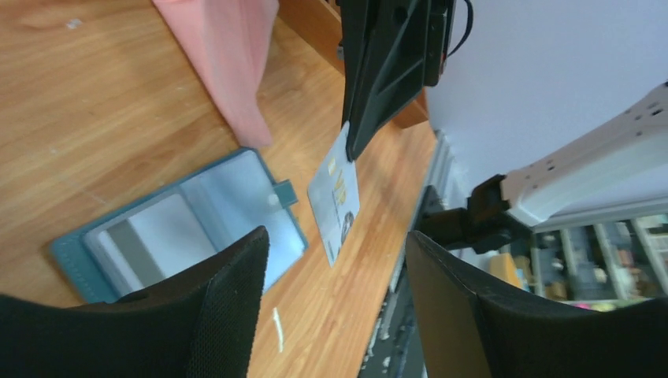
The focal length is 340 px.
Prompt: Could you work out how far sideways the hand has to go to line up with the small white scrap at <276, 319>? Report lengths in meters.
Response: 0.049 left

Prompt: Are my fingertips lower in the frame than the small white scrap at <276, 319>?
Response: No.

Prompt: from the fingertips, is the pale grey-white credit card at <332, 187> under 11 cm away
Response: Yes.

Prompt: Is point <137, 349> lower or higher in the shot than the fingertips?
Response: Lower.

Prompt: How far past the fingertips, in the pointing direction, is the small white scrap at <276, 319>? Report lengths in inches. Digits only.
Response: 0.5

